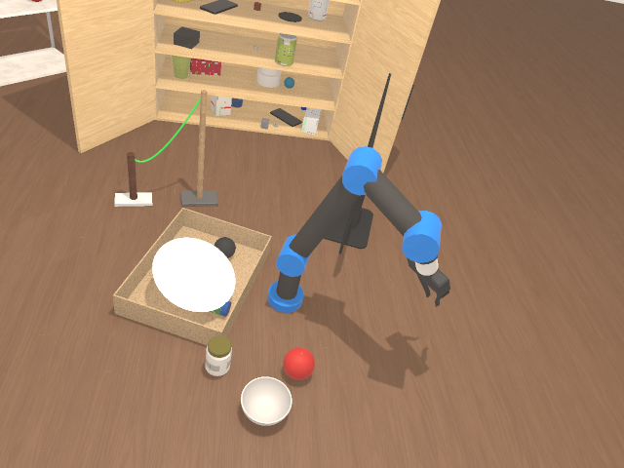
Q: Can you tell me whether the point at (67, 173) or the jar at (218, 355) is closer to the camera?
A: the jar at (218, 355)
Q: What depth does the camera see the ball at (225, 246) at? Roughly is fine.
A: 153cm
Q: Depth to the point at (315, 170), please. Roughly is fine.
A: 203cm
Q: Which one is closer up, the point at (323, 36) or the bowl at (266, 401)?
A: the bowl at (266, 401)
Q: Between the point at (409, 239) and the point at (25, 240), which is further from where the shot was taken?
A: the point at (25, 240)
